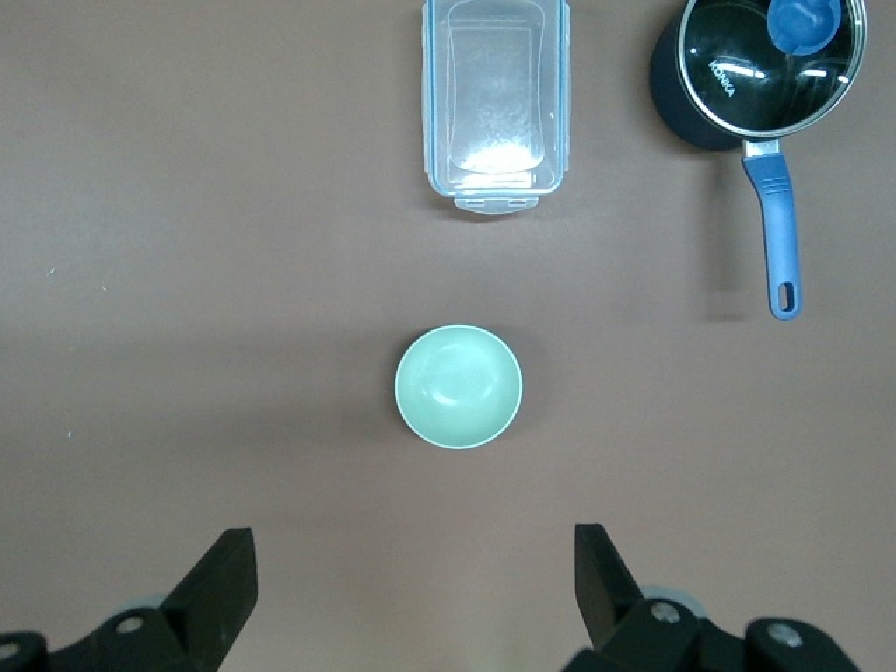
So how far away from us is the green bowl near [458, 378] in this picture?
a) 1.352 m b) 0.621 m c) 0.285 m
b
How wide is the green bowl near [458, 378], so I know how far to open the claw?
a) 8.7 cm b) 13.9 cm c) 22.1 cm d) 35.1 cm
b
